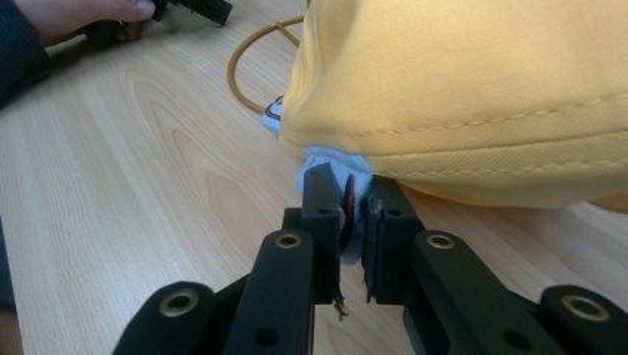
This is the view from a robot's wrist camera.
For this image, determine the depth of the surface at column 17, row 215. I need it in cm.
approx. 22 cm
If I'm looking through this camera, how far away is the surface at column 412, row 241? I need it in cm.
approx. 7 cm
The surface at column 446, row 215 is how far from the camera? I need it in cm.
approx. 19 cm
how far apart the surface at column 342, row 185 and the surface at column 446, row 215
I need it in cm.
approx. 11 cm
